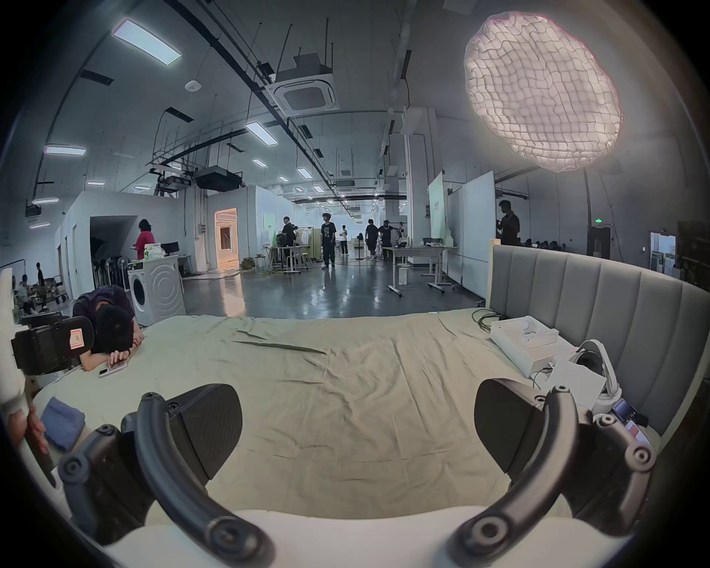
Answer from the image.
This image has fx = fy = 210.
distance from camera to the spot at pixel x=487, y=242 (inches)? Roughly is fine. 98
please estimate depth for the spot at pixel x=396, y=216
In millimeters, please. 6808
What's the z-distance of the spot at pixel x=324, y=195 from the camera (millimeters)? 7099
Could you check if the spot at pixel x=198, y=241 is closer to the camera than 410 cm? no
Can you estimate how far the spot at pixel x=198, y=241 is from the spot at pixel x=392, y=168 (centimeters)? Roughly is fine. 737
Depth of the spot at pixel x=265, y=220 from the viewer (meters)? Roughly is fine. 6.96
